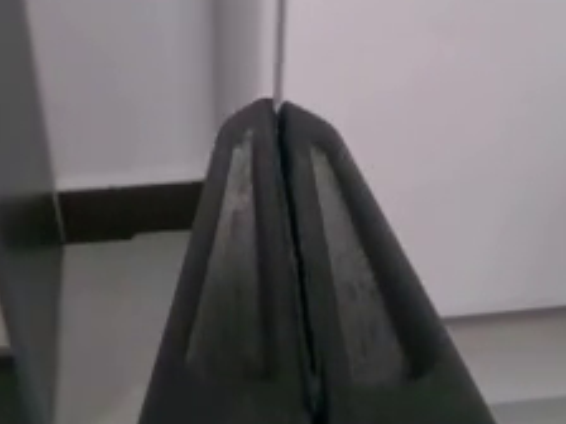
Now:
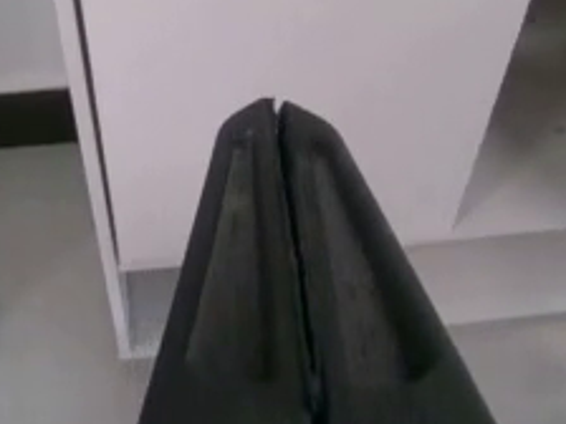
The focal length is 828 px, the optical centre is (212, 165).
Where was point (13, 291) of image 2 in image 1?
[143, 368]
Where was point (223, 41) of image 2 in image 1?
[392, 108]
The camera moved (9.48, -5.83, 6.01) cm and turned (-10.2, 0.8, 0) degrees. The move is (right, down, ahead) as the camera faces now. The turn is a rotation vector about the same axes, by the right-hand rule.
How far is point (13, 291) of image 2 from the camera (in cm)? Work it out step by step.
Match in image 1: (143, 368)
Lens distortion: small
Without the rotation = (143, 368) rotated by (10.2, -0.8, 0) degrees = (133, 217)
Parallax in x = 133 - 13 = 120 px
Pixels from centre = 133 - 212 = -79 px
Depth = (focal length * move right - pixels from centre * move ahead) / parallax = (828 * 9.48 - (-79) * 6.01) / 120 = (7849.44 - (-474.79)) / 120 = 8324.23 / 120 = 69.4 cm
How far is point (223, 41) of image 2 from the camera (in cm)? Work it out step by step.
Match in image 1: (392, 108)
Lens distortion: small
Without the rotation = (392, 108) rotated by (10.2, -0.8, 0) degrees = (385, -43)
Parallax in x = 385 - 223 = 162 px
Pixels from centre = 385 - 212 = 173 px
Depth = (focal length * move right - pixels from centre * move ahead) / parallax = (828 * 9.48 - 173 * 6.01) / 162 = (7849.44 - 1039.73) / 162 = 6809.71 / 162 = 42.0 cm
